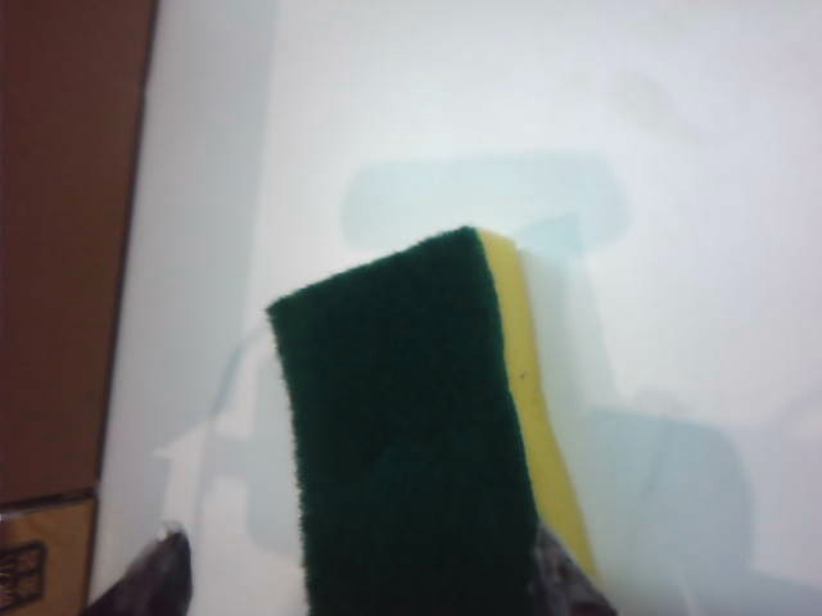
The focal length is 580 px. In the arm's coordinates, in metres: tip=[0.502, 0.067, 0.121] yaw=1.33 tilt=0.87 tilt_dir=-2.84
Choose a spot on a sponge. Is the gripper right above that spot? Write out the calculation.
Sponge: pixel (432, 474)
Going straight down, the gripper lands at: (486, 498)
Error right in the picture ~ -0.015 m
Error up in the picture ~ 0.005 m
Picture right, in the arm's axes = (cos(yaw), sin(yaw)) = (cos(1.33), sin(1.33)) = (0.238, 0.971)
Picture up, in the arm's axes = (-sin(yaw), cos(yaw)) = (-0.971, 0.238)
Move = error right * picture right + error up * picture up = -0.015 * (0.238, 0.971) + 0.005 * (-0.971, 0.238) = (-0.008, -0.013) m
Target = tip + move = (0.502, 0.067) + (-0.008, -0.013) = (0.494, 0.054) m
Length of the move = sqrt((-0.008)**2 + (-0.013)**2) = 0.015 m
Lined up (within 0.02 m)? 0.015 < 0.02, so yes
